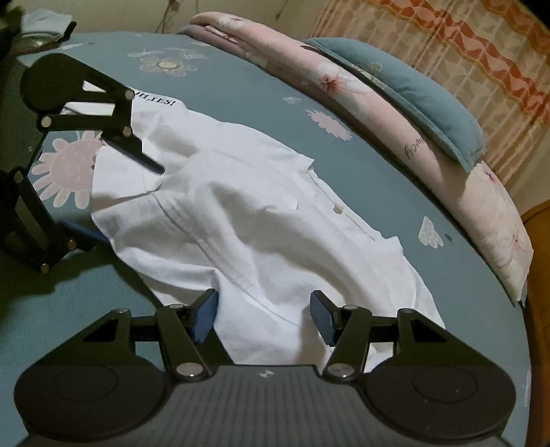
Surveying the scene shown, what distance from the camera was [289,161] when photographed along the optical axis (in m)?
0.37

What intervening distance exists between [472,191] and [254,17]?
2.34m

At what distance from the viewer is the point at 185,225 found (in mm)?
148

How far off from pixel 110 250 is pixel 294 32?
2953 mm

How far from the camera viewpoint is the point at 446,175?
1.868 feet

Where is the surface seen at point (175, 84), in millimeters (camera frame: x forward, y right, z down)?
(455, -197, -328)

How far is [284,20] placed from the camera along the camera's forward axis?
76.08 inches

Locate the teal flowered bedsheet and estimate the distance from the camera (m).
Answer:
(240,86), 0.586 m

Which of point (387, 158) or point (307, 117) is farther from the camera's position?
point (387, 158)

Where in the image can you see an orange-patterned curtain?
(463, 51)

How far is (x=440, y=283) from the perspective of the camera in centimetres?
35.4

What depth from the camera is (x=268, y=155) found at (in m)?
0.37

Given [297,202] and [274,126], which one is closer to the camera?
[297,202]

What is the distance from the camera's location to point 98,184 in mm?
155

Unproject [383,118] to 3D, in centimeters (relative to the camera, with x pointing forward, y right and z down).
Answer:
(63.2, 33.7, -34.6)

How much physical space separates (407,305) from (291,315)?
0.19 meters

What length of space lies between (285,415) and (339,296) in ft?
0.41

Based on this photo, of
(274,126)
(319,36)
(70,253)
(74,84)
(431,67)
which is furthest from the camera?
(319,36)

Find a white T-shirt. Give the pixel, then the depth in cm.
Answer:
[262, 220], 15.4 cm

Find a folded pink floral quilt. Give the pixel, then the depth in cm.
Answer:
(394, 113), 62.2 cm

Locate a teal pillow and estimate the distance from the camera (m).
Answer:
(413, 100), 0.580 m

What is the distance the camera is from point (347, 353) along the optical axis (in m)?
0.06
